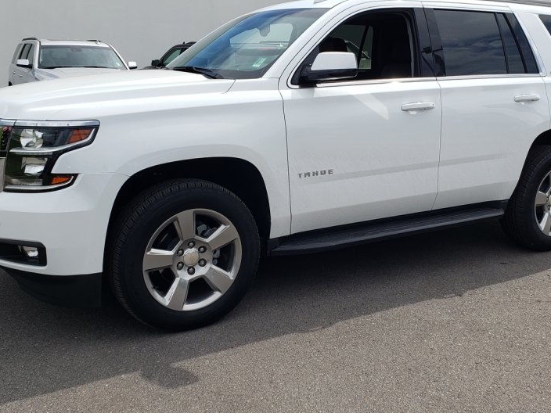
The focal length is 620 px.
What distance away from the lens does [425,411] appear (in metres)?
2.96

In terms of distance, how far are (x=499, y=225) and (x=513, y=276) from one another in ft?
4.42

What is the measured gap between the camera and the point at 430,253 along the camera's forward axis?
17.0ft

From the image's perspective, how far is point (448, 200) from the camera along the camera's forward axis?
4535mm

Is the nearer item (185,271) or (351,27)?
(185,271)

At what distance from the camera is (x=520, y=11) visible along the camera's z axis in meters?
4.83

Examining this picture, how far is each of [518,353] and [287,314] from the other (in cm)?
140

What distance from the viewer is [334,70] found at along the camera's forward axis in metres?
3.76

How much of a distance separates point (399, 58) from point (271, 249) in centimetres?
175

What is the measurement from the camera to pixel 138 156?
11.0 feet

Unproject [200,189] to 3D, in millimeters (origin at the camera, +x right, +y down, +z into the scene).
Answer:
(-426, -98, 3572)

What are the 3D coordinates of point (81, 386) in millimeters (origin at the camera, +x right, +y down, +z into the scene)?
(-969, 900, 3212)

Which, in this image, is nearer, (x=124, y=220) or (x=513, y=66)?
(x=124, y=220)

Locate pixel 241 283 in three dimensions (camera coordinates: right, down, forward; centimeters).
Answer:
(-21, 47, 384)

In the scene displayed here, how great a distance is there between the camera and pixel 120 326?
3852 millimetres

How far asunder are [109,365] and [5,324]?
0.90 meters

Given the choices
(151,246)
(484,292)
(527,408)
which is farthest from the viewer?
(484,292)

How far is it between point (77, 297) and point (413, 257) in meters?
2.72

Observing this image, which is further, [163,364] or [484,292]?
[484,292]

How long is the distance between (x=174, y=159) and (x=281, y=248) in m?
0.94

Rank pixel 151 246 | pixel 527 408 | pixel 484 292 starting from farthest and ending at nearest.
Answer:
pixel 484 292 → pixel 151 246 → pixel 527 408

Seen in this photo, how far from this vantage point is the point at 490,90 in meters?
4.48

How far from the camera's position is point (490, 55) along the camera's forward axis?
4623 mm
